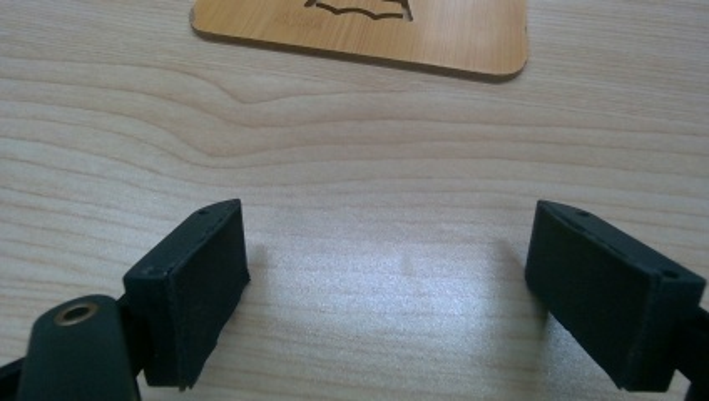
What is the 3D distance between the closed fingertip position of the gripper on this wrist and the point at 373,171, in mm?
18

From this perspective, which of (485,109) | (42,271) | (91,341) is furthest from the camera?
(485,109)

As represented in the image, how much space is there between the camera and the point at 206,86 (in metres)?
0.138

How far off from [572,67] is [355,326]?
0.129 metres

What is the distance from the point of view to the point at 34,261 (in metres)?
0.105

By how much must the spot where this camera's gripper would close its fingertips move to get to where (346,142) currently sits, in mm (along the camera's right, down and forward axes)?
(-11, -26, 13)

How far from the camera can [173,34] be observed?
15.3cm

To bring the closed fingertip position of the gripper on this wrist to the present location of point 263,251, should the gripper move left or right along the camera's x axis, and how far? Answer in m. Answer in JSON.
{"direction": "left", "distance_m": 0.035}

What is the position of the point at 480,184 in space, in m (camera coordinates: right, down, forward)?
(0.041, -0.005, 0.118)

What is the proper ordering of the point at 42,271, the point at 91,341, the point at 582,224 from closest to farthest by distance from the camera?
the point at 91,341
the point at 582,224
the point at 42,271

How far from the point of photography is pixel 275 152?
123mm

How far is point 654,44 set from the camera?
0.148 meters

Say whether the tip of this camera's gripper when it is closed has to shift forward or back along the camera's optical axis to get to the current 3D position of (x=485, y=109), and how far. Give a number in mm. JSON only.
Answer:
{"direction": "forward", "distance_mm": 20}

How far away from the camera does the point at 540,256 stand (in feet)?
0.277

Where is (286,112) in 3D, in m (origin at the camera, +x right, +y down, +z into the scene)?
(-0.024, -0.032, 0.132)

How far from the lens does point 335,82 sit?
0.138 metres

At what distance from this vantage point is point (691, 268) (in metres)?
0.106

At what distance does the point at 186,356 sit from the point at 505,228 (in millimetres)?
91

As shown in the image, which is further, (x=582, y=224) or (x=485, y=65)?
(x=485, y=65)

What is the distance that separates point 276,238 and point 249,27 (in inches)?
3.73

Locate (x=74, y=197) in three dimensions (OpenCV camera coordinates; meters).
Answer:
(-0.089, -0.001, 0.115)

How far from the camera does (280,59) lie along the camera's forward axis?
5.70 inches

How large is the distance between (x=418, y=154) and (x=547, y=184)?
0.043 m

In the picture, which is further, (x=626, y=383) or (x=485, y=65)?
(x=485, y=65)

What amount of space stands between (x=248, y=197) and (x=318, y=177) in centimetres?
2.3

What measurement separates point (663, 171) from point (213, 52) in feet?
0.558

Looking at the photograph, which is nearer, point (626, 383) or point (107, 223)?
point (626, 383)
